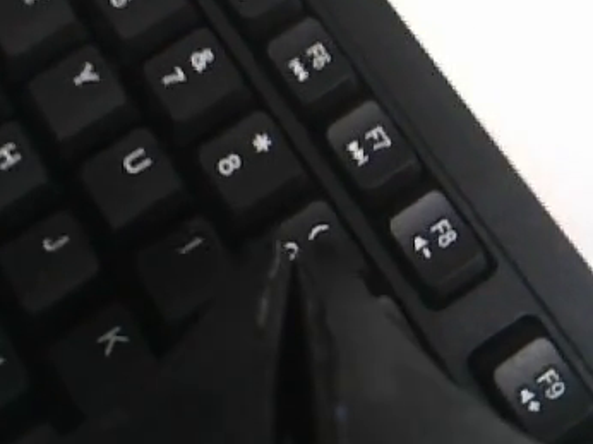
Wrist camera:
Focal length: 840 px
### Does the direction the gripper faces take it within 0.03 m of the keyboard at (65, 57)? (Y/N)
N

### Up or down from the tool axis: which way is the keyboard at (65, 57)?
up

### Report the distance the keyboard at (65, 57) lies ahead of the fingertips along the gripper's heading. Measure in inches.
1.9 in

